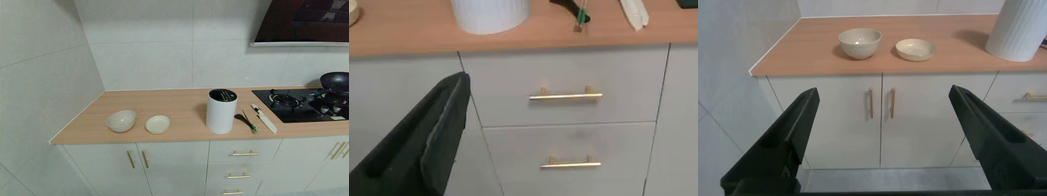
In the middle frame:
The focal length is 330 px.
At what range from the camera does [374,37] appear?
619 mm

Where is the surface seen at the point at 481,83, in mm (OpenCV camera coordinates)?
(-78, -29, 644)

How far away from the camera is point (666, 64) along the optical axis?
56.7 cm

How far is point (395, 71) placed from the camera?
25.62 inches

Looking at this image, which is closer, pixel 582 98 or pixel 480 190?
pixel 582 98

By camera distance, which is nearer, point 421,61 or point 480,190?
point 421,61

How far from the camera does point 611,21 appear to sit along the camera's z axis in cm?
56.4

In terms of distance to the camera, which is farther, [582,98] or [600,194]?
[600,194]

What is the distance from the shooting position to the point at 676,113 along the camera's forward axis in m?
0.648

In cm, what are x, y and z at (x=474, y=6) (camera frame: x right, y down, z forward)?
(-7.7, -15.0, 54.3)

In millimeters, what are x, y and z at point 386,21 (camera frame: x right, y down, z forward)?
(-262, -149, 667)

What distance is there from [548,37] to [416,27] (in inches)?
9.85

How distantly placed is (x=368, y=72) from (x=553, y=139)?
0.394 meters

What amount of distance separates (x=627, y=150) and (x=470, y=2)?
0.473 meters

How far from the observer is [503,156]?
789 mm

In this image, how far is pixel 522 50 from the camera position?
579 mm

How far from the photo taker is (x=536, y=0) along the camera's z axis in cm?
65.7

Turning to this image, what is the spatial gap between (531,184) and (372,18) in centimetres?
52.8

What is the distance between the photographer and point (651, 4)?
23.38 inches

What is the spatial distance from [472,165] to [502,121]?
0.606ft

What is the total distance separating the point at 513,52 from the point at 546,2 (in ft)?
0.461
